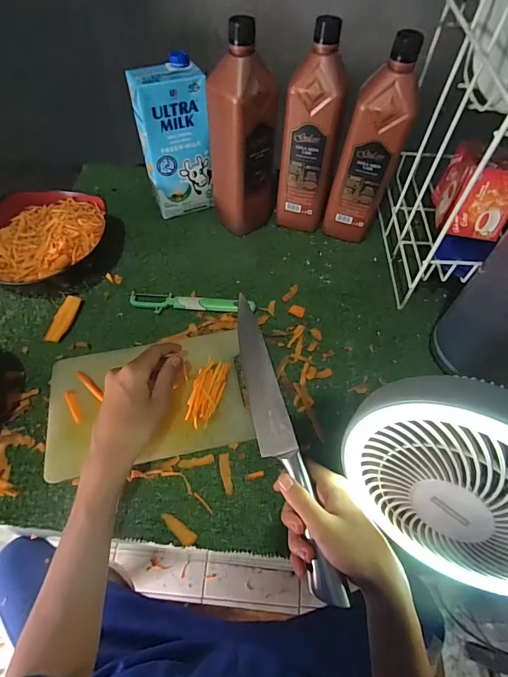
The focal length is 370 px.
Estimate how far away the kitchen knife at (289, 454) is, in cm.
39.0
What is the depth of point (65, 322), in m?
0.50
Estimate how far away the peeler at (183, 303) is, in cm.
51.5
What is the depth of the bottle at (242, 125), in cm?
51.6
